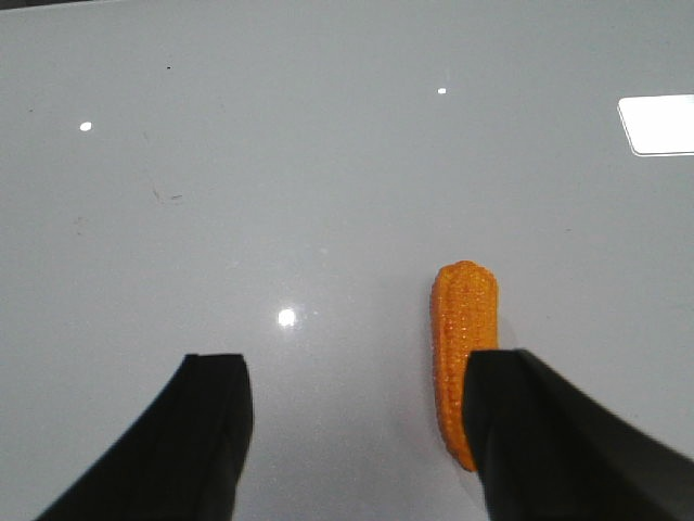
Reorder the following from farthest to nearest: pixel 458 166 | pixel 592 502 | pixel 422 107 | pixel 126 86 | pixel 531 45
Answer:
pixel 126 86 → pixel 531 45 → pixel 422 107 → pixel 458 166 → pixel 592 502

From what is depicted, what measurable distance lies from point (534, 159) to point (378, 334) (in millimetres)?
222

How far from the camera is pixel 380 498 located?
326mm

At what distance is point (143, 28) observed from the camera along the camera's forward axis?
70.8 centimetres

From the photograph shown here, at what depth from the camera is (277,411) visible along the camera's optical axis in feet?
1.20

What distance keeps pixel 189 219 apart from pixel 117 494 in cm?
43.0

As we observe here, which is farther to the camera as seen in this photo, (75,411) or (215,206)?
(215,206)

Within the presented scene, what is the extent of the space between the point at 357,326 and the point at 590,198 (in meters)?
0.22

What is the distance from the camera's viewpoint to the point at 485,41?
0.60m

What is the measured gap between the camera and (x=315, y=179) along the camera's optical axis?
50.0cm

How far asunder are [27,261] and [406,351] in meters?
0.34

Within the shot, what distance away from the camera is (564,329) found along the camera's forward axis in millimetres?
379

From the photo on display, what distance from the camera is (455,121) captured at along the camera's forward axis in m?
0.53

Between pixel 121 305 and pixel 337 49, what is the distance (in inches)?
14.91

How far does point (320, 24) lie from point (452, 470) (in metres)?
0.54

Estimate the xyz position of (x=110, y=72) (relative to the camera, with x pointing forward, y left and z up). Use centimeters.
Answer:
(65.4, 28.3, 21.3)

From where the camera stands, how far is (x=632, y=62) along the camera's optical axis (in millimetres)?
547

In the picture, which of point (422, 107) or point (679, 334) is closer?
point (679, 334)

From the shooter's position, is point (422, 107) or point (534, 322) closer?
point (534, 322)

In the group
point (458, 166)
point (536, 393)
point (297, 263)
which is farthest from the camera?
point (458, 166)

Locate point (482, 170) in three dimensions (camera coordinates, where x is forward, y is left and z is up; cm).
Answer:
(48.0, -12.4, 6.9)

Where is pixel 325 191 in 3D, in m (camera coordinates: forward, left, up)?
(0.488, 0.016, 0.052)

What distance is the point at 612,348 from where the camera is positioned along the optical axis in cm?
36.6
